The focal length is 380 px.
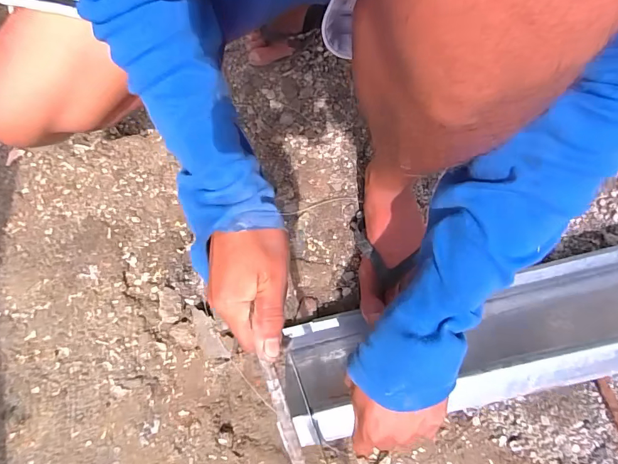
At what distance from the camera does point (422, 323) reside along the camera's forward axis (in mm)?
314

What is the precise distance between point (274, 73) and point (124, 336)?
0.51m

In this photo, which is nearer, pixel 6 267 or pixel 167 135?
pixel 167 135

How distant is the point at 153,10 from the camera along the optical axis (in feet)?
0.98

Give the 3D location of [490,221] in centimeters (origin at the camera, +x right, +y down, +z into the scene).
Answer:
(13.4, -0.8, 27.9)

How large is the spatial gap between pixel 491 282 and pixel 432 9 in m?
0.24

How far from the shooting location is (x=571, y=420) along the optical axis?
17.94 inches

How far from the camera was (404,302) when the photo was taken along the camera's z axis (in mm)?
331

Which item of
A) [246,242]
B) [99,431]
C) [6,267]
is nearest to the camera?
[246,242]

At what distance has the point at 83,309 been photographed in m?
0.56

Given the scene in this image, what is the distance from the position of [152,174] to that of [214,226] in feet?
1.30

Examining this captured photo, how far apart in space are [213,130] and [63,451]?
0.47 metres

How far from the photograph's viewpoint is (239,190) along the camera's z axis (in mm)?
312

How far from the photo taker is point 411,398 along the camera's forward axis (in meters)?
0.33

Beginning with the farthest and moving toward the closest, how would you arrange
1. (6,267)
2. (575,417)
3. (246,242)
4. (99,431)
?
(6,267) > (99,431) > (575,417) > (246,242)

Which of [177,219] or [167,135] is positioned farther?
[177,219]

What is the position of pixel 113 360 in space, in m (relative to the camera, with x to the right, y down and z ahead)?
(-0.267, 0.177, 0.537)

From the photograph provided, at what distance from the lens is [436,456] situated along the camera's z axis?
473mm

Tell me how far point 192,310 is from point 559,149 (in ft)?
1.53

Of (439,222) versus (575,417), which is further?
(575,417)

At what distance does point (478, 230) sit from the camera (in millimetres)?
286

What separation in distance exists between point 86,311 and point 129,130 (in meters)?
0.35

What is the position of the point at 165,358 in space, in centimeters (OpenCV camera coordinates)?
(-19.8, 17.5, 53.8)
